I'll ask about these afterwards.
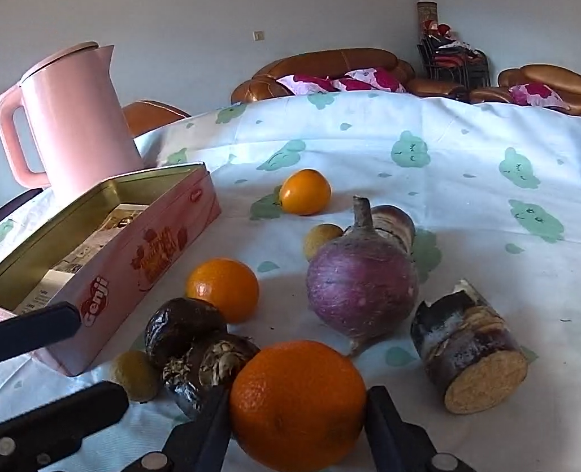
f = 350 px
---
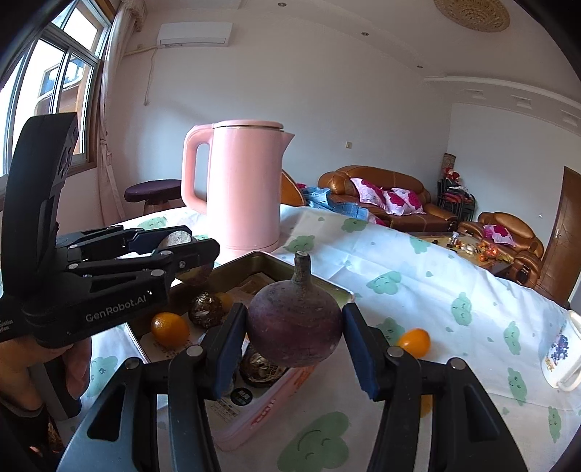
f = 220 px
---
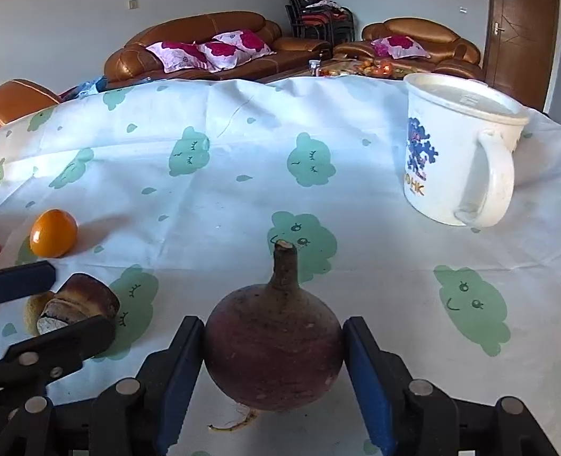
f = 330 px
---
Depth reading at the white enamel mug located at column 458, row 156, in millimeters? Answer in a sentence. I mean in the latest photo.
The white enamel mug located at column 458, row 156 lies at roughly 187 mm from the camera.
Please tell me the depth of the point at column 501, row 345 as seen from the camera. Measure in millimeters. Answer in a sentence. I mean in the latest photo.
Measured from the camera, the point at column 501, row 345 is 142 mm away.
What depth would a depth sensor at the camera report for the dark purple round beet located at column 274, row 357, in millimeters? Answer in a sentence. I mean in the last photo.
Looking through the camera, the dark purple round beet located at column 274, row 357 is about 94 mm away.
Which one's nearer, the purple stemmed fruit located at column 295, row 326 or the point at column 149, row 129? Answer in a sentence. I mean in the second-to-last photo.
In the depth comparison of the purple stemmed fruit located at column 295, row 326 and the point at column 149, row 129, the closer one is the purple stemmed fruit located at column 295, row 326.
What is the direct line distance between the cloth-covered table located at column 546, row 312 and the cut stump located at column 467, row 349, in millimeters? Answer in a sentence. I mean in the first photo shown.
The estimated distance from the cut stump located at column 467, row 349 to the cloth-covered table located at column 546, row 312 is 88 mm.
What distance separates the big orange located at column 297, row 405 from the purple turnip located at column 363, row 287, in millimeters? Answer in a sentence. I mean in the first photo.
The direct distance between the big orange located at column 297, row 405 and the purple turnip located at column 363, row 287 works out to 61 mm.
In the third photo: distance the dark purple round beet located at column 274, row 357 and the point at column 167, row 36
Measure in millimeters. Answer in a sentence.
The dark purple round beet located at column 274, row 357 and the point at column 167, row 36 are 2943 mm apart.
